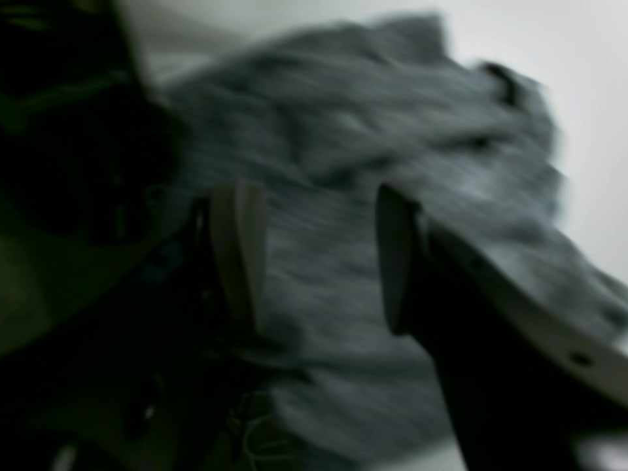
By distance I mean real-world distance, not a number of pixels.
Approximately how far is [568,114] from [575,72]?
0.107 feet

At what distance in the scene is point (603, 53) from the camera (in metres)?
0.237

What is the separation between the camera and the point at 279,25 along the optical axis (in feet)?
0.666

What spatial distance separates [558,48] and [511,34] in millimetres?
34

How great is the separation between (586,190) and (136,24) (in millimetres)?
277

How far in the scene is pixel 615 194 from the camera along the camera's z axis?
0.217 m

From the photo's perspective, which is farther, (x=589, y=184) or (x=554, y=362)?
(x=589, y=184)

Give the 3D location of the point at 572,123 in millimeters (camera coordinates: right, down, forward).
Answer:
(164, -71, 224)

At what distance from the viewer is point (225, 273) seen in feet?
0.282

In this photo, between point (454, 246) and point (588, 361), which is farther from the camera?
point (454, 246)

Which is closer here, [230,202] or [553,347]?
[553,347]

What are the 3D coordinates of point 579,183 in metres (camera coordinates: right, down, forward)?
(0.163, -0.032, 0.216)

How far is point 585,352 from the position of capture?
2.04 inches

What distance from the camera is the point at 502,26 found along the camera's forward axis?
233 millimetres

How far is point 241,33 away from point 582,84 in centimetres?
21.9

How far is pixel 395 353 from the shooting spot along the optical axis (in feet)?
0.539

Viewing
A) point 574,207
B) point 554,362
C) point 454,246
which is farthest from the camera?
point 574,207

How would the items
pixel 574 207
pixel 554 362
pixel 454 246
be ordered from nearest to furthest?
pixel 554 362
pixel 454 246
pixel 574 207

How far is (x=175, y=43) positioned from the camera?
0.636 feet

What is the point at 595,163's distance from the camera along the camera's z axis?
220mm

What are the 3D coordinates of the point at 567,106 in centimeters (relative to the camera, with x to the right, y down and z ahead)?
(16.3, -8.3, 22.6)

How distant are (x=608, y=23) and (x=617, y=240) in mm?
155

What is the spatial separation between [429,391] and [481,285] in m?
0.120
